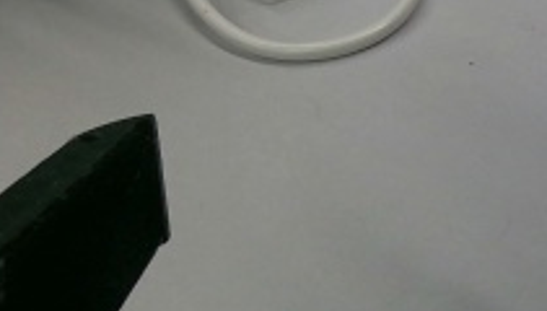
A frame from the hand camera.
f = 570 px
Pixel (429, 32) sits 0.213 m from the camera.
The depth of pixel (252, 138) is 0.199 m.
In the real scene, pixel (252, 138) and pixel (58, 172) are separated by 0.123 m, point to point.
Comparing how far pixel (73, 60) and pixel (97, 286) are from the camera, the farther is pixel (73, 60).
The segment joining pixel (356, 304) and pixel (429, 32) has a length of 0.113 m.
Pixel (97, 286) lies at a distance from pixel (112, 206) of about 0.010 m.
